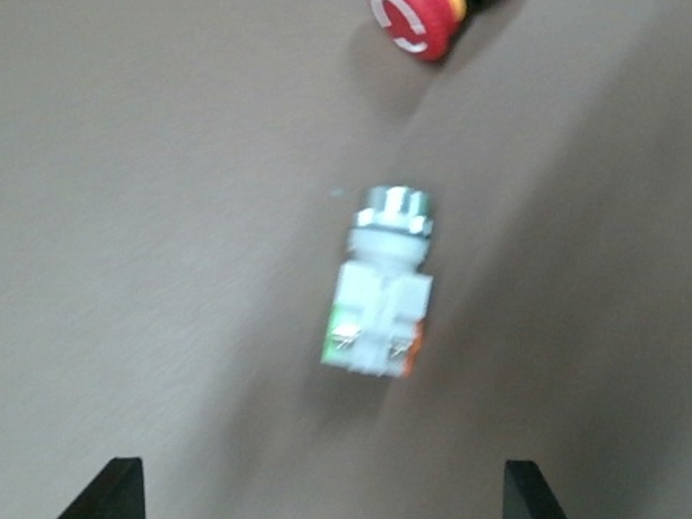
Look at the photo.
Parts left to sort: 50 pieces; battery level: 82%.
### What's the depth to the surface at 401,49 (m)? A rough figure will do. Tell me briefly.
The depth of the surface at 401,49 is 0.25m.

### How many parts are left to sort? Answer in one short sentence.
There are 50 pieces left to sort.

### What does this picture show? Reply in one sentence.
A slightly blurry view from above shows a white and silver switch-like part with green and orange sides on a plain grey surface, with a red round button at the top edge and two dark gripper fingers at the bottom.

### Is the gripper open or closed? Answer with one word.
Open

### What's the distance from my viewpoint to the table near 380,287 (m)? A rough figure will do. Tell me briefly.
Looking through the camera, the table near 380,287 is about 0.21m away.

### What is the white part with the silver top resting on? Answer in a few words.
A plain grey surface

